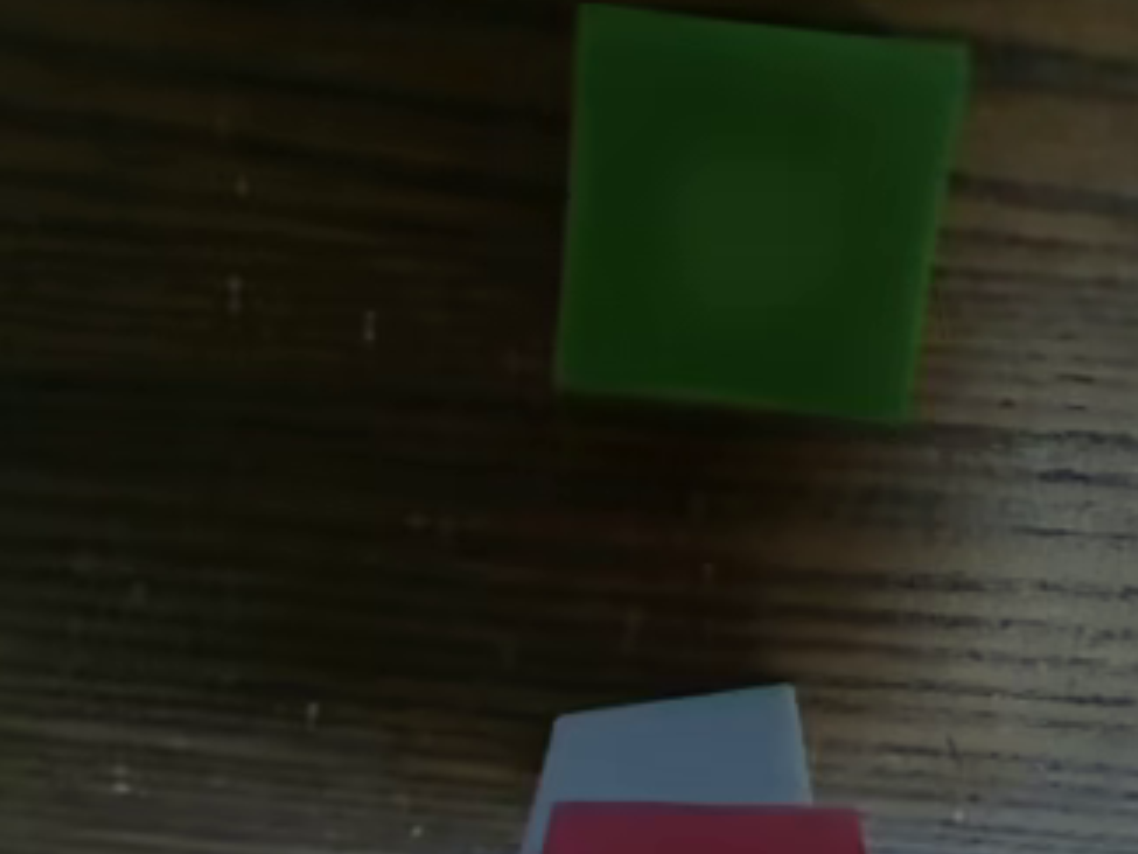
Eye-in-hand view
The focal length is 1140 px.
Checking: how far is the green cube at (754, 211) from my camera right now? Somewhere near 0.076 metres.
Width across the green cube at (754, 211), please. Looks like 0.025 metres.
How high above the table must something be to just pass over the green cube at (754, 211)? It reaches 0.027 metres.
